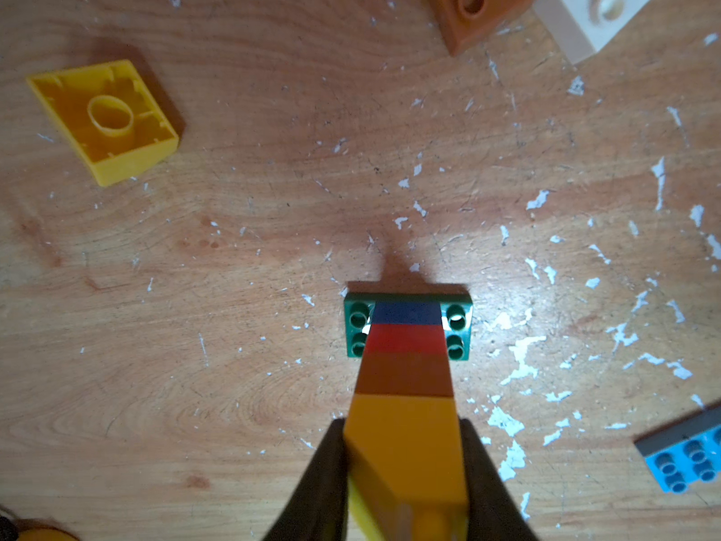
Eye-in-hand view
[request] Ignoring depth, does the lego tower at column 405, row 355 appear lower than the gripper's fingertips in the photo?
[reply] no
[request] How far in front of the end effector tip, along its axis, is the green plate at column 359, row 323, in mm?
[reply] 60 mm
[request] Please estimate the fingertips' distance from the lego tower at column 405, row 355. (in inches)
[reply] 0.9 in
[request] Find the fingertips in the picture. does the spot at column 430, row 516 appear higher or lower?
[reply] lower
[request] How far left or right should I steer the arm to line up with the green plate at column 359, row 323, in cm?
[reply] 1.9 cm to the left
